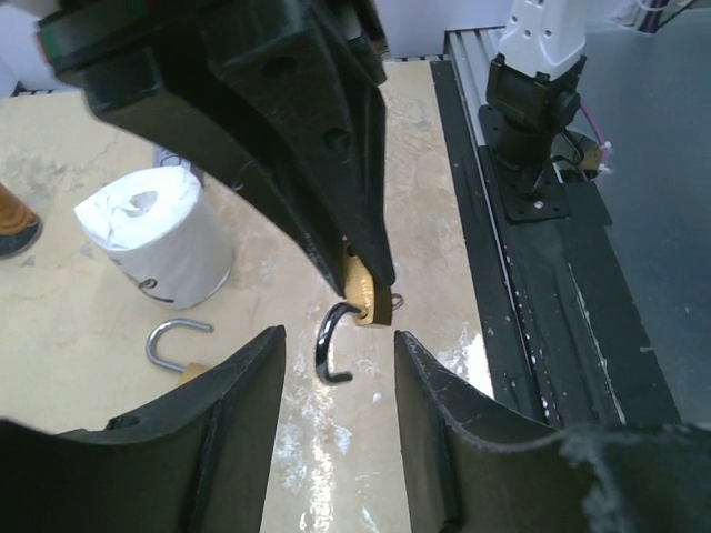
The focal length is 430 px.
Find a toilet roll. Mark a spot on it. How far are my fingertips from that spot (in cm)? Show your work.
Where the fingertips would meet: pixel (338, 341), depth ≈ 14.8 cm
Toilet roll: pixel (153, 222), depth ≈ 38.8 cm
Ahead = object depth − fingertip depth = 38.8 − 14.8 = 24.0 cm
Right of the fingertips ≈ -18.0 cm
Down from the fingertips ≈ -6.7 cm
Straight-line distance = √(ahead² + right² + down²) = √(24.0² + (-18.0)² + (-6.7)²) = 30.7 cm
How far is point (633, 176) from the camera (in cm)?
50.8
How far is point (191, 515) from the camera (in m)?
0.068
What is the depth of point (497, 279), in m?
0.460
